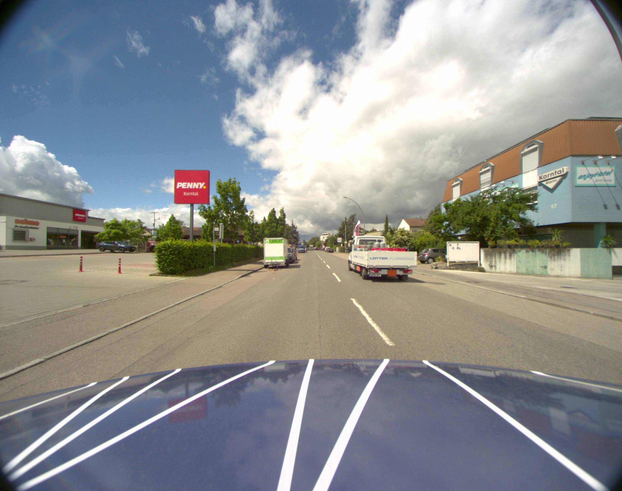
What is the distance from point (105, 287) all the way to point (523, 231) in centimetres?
3116

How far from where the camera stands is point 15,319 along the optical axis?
5.05 meters

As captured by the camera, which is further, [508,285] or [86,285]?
[508,285]

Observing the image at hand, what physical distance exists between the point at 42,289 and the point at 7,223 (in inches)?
1316

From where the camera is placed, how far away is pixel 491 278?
12877 mm

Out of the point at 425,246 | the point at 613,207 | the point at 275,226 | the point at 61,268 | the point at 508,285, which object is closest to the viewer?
the point at 508,285

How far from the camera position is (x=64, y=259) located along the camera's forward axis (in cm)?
1861

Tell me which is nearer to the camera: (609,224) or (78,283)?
(78,283)

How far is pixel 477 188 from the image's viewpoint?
25.1 meters

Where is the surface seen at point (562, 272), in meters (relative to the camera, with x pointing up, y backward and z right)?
(-1.97, -16.03, 18.25)

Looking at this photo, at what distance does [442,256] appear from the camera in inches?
793

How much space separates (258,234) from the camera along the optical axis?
27.9 metres

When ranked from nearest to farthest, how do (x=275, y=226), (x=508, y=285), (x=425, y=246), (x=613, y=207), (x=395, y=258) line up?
(x=395, y=258) < (x=508, y=285) < (x=613, y=207) < (x=425, y=246) < (x=275, y=226)

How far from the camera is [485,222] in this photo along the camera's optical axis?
18.0 meters

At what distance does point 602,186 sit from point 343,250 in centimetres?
5334

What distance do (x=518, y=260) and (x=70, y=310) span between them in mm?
23715

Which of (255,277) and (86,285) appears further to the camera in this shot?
(255,277)

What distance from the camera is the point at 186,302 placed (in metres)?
7.06

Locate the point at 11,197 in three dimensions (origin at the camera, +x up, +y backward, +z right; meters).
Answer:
(6.62, -30.94, -41.52)

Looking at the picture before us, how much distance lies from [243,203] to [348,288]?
14.1 meters

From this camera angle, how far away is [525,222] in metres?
17.5

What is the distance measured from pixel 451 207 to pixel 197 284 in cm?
2526

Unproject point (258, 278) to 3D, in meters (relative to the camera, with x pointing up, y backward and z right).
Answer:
(-1.86, -12.47, -2.98)
